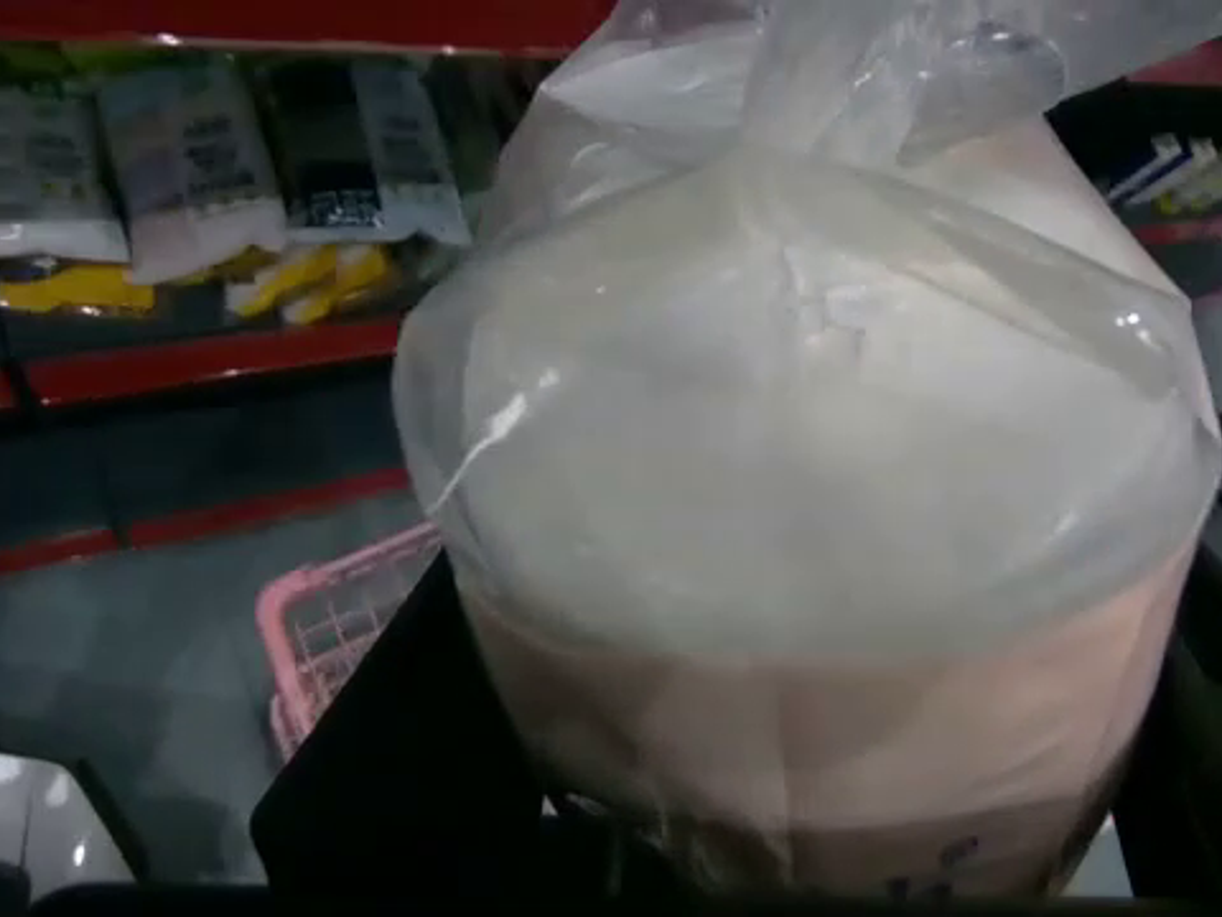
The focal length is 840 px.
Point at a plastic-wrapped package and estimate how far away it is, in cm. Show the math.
Location: (21, 141)
Edge pixels: (32, 87), (38, 253)
Span in the image = sqrt((38 - 32)^2 + (253 - 87)^2) = 166 px
Physical span ≈ 13.0 cm
Depth = focal length * physical span / span in the image = 840 * 13.0 / 166 = 65.8 cm
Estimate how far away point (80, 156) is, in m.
0.65
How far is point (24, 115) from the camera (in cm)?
64.5
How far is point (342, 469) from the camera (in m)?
1.07
